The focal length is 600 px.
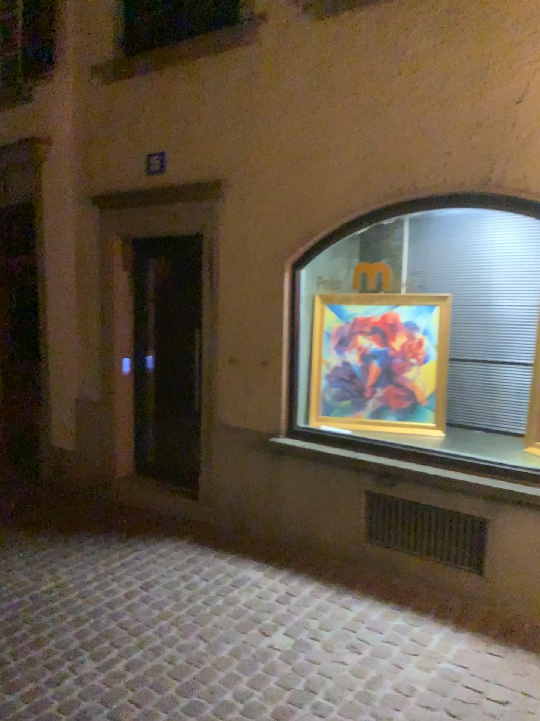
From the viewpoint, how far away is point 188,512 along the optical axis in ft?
14.4

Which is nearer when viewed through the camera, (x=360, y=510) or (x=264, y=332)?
(x=360, y=510)

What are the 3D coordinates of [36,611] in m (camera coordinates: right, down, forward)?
(-1.22, 1.36, 3.18)

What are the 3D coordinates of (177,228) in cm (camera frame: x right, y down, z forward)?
(-65, -89, 431)

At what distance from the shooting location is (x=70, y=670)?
8.79 ft

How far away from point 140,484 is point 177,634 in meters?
2.09

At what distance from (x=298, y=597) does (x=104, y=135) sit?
3.71 m

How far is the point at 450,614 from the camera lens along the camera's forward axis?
120 inches

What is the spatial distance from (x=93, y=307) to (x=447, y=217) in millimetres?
2807

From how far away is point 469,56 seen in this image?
305 centimetres

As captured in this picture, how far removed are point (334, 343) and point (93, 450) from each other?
2.23 m

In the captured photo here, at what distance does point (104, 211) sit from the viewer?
478 centimetres

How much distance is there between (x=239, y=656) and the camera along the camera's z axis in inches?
107

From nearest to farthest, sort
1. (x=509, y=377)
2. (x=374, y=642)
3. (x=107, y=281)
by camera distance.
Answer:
(x=374, y=642)
(x=509, y=377)
(x=107, y=281)

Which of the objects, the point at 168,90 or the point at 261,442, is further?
the point at 168,90

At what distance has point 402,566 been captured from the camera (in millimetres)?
3434

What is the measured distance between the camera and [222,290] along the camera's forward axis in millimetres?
4094

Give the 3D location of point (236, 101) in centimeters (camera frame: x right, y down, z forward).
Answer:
(-21, -163, 393)

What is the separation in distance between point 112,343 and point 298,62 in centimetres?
249

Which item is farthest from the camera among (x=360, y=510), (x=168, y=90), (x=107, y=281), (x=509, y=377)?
(x=107, y=281)

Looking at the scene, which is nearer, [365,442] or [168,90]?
[365,442]

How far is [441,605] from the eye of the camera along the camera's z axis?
10.2 ft

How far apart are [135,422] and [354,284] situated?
2.34m
